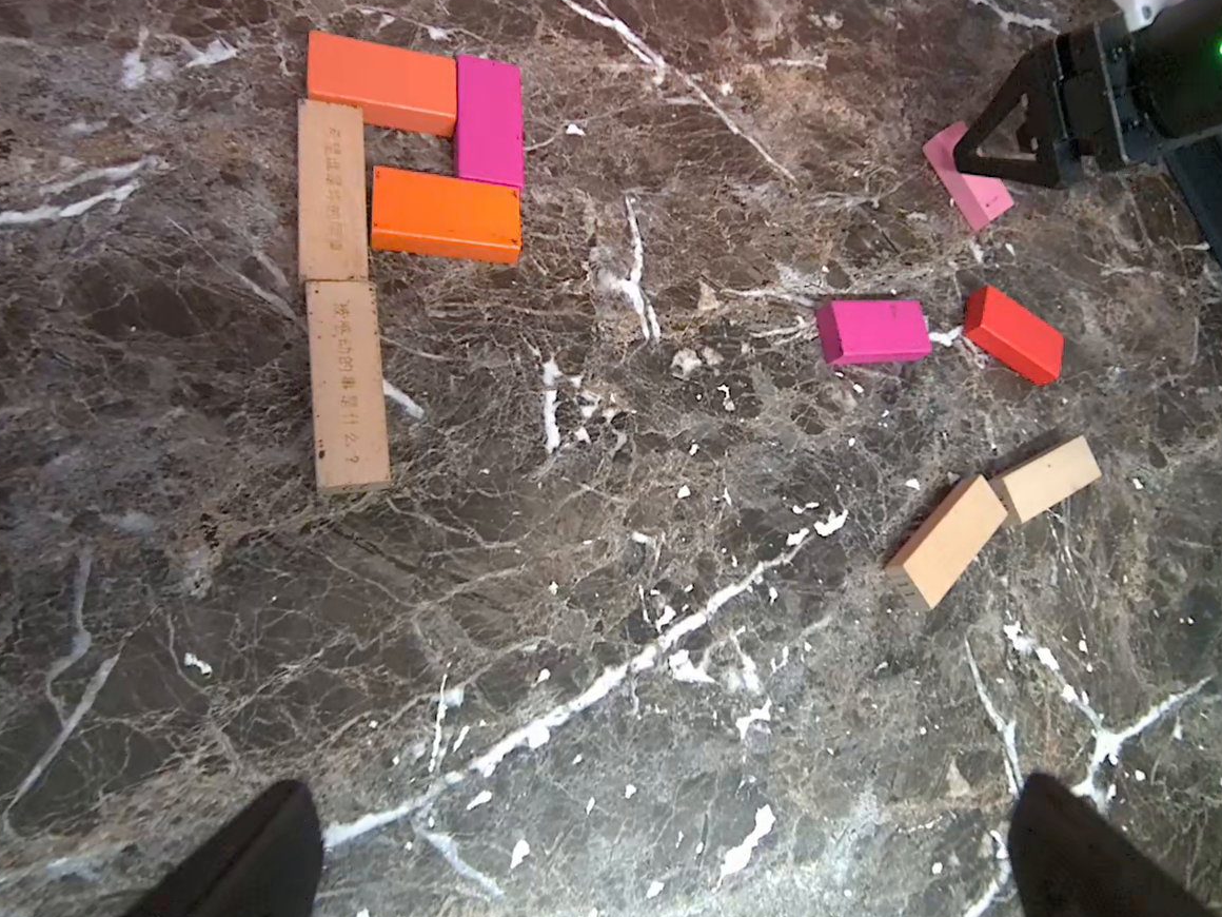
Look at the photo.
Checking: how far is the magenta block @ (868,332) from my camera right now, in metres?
0.370 metres.

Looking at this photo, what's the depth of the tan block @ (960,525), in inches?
14.1 inches.

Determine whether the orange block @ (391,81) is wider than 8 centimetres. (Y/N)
N.

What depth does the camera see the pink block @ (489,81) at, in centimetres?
32.4 centimetres.

